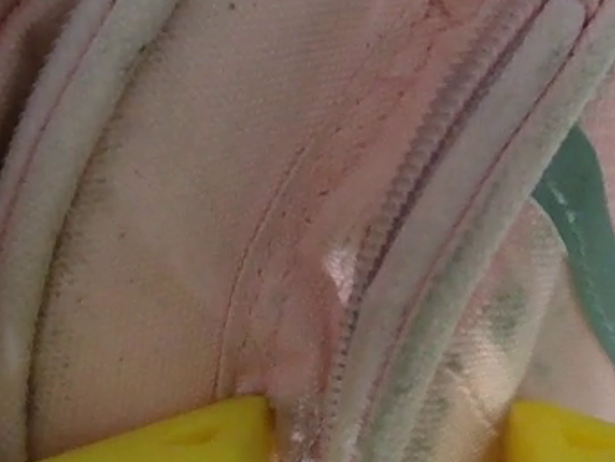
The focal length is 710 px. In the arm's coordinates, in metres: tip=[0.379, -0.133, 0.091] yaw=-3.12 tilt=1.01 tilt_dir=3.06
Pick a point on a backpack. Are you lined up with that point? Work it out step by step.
Backpack: pixel (395, 112)
Going straight down, the gripper lands at: (390, 437)
Gap right in the picture ≈ 0.009 m
Gap up in the picture ≈ 0.043 m
Picture right, in the arm's axes = (cos(yaw), sin(yaw)) = (cos(-3.12), sin(-3.12)) = (-1.000, -0.022)
Picture up, in the arm's axes = (-sin(yaw), cos(yaw)) = (0.022, -1.000)
Move = gap right × picture right + gap up × picture up = 0.009 × (-1.000, -0.022) + 0.043 × (0.022, -1.000) = (-0.008, -0.043) m
New position = tip + move = (0.379, -0.133) + (-0.008, -0.043) = (0.371, -0.176) m
Distance to move = √((-0.008)² + (-0.043)²) = 0.044 m
Lined up (within 0.02 m)? 0.044 ≥ 0.02, so no
